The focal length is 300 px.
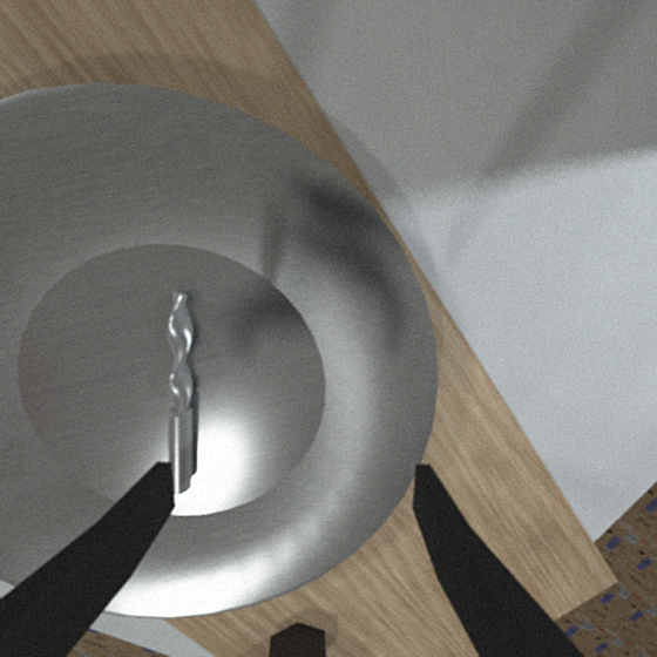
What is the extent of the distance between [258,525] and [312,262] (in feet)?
0.512

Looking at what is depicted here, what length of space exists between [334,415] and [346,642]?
0.622 ft

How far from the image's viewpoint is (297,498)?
6.87 inches

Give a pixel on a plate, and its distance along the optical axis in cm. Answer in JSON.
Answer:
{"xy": [261, 361], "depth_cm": 15.6}

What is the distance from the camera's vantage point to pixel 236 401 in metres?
0.160

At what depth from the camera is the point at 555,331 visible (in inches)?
6.84

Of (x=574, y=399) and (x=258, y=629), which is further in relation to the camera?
(x=258, y=629)

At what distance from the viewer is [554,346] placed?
176 mm

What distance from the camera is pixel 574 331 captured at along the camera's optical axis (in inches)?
6.88

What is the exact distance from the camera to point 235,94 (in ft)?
0.427

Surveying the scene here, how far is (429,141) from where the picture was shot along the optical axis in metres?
0.143

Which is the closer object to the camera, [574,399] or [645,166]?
[645,166]

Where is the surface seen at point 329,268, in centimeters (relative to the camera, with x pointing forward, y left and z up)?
(14.0, 0.0, 2.9)

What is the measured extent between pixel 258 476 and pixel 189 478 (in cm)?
3.7

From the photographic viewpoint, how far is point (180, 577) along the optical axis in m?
0.173

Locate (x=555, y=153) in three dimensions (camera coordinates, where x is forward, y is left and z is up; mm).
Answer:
(149, -114, 88)

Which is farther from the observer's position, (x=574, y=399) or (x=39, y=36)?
(x=574, y=399)

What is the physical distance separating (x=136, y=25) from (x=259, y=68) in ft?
0.166
